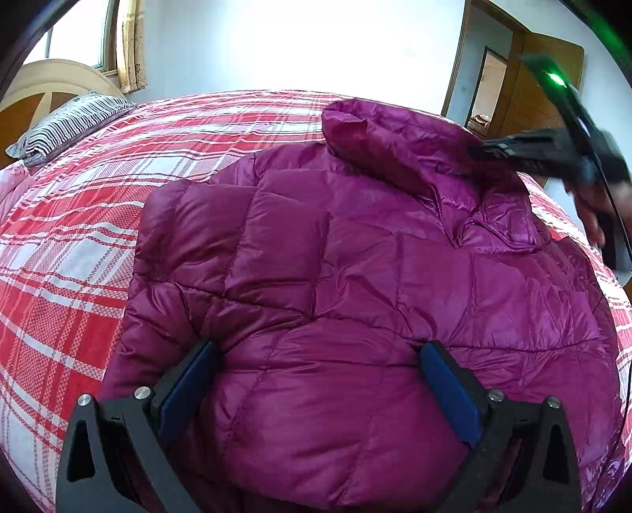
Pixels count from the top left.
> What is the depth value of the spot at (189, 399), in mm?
76 mm
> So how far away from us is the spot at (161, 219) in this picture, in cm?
11.9 cm
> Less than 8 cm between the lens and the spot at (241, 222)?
No
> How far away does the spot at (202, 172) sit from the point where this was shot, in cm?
25.9 cm
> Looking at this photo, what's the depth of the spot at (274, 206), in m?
0.133 m
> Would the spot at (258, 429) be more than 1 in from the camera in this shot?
Yes
